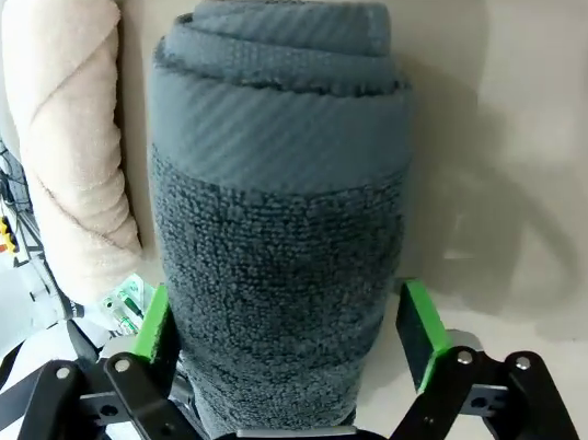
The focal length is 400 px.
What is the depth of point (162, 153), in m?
0.093
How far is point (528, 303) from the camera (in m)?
0.125
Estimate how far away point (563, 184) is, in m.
0.107
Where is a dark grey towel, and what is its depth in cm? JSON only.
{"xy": [279, 193], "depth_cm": 8.6}
